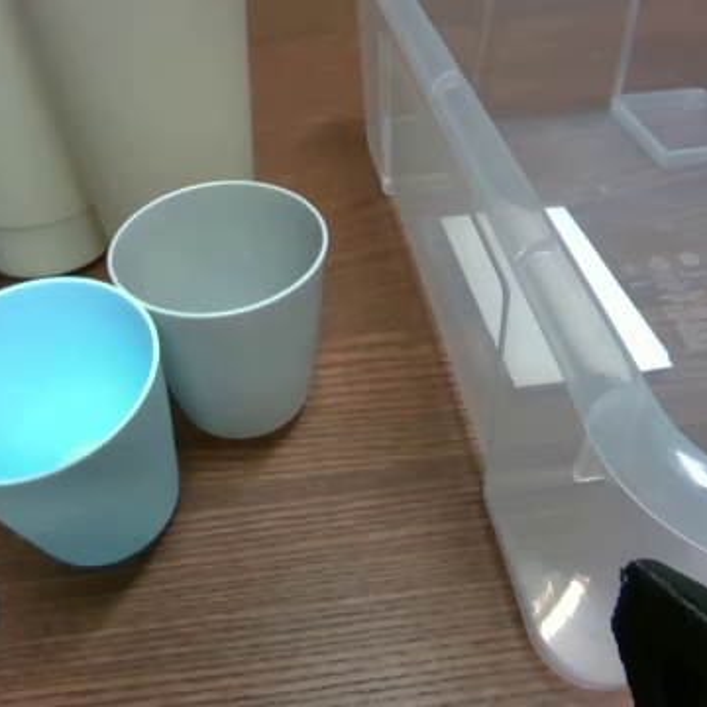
[request] does the container @ column 631, row 169 fall within 800 mm of gripper tips
(Y/N)
[reply] Y
[request] How far apart are the fingertips and the blue bowl @ column 34, row 413 (millimetres)? Leave out the unit.
[reply] 168
